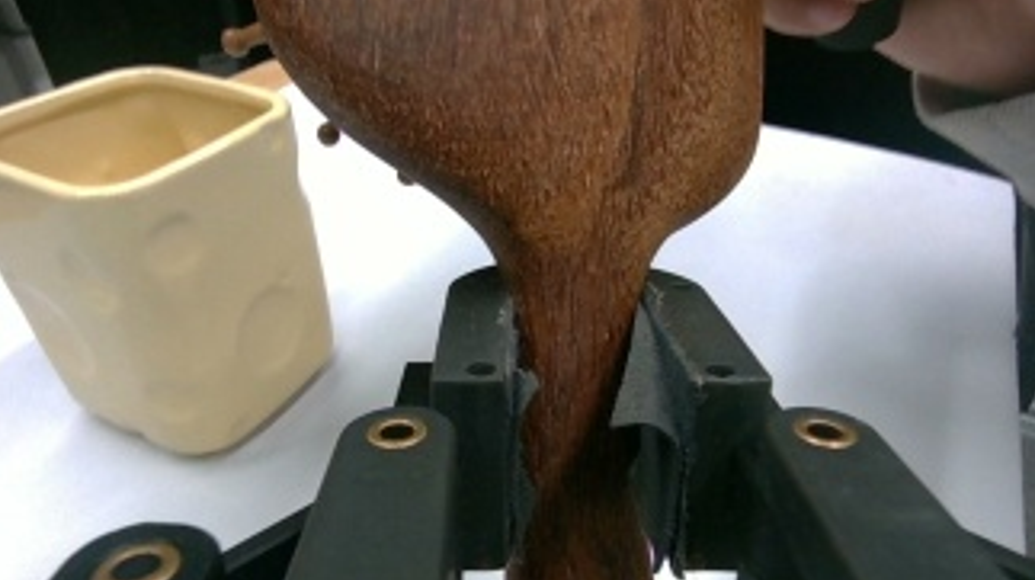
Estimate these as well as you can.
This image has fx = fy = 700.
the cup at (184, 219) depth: 0.20 m
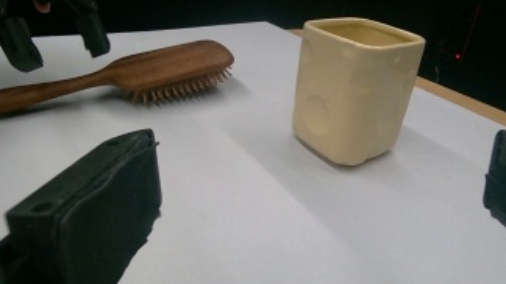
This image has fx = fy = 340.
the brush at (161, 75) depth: 0.35 m
